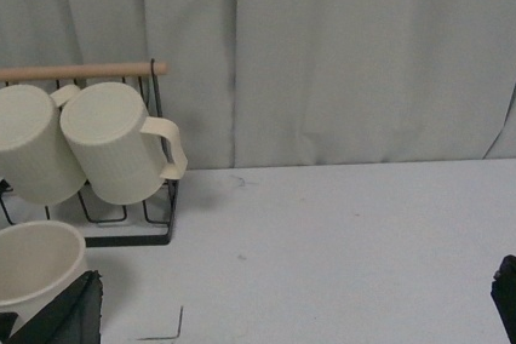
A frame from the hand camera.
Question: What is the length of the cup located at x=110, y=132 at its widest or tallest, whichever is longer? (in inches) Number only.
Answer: 5

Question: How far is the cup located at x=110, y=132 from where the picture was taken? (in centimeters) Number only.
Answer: 41

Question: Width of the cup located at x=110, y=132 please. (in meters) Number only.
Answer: 0.08

